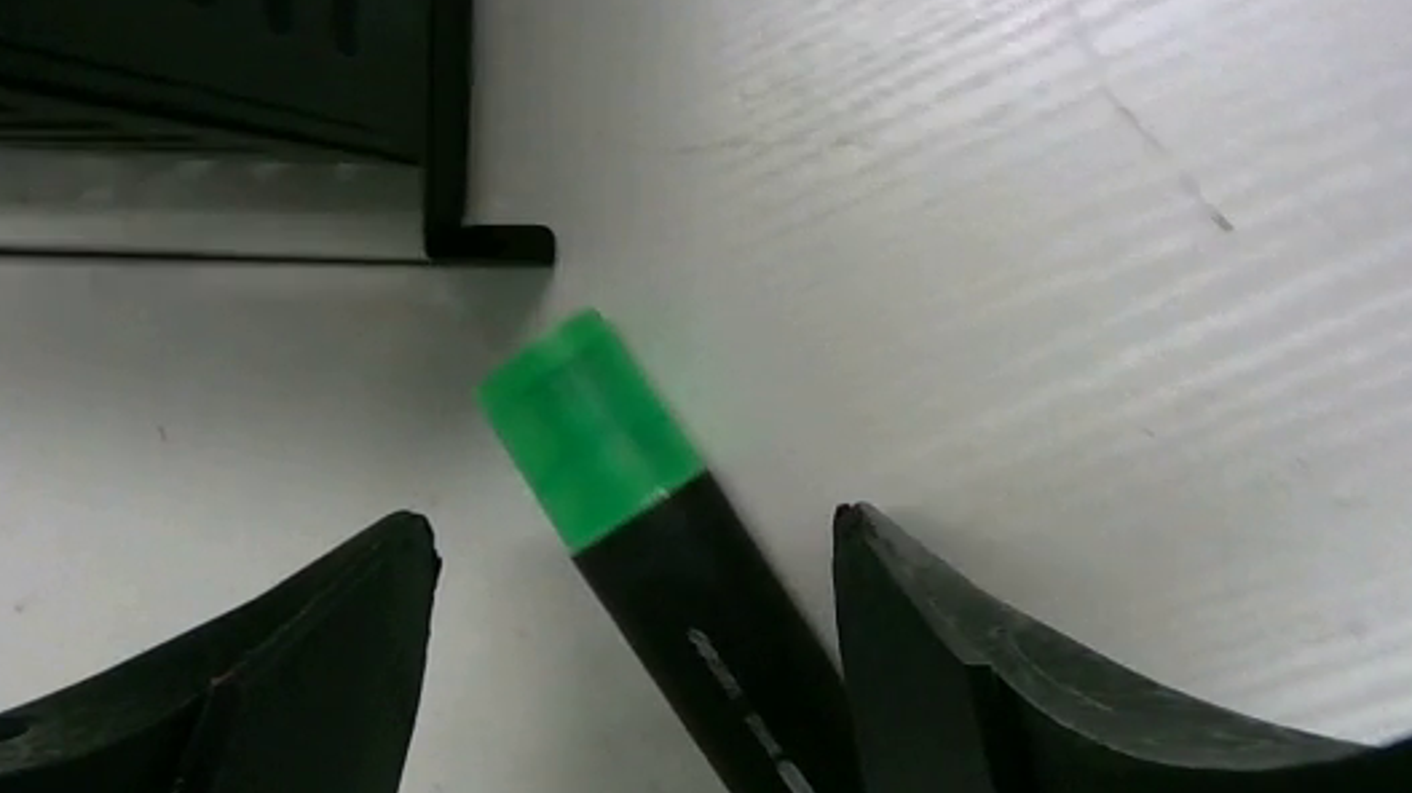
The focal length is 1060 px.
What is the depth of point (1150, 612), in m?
0.156
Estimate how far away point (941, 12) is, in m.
0.158
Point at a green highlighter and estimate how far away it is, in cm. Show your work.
Position in the image: (614, 467)
Endpoints: (645, 663), (778, 578)
Size in pixels = sqrt((778 - 645)^2 + (663 - 578)^2) = 158 px
Real size ≈ 2.6 cm
Distance = focal length * real size / size in pixels = 1060 * 2.6 / 158 = 17.4 cm
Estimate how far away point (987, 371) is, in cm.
16.1
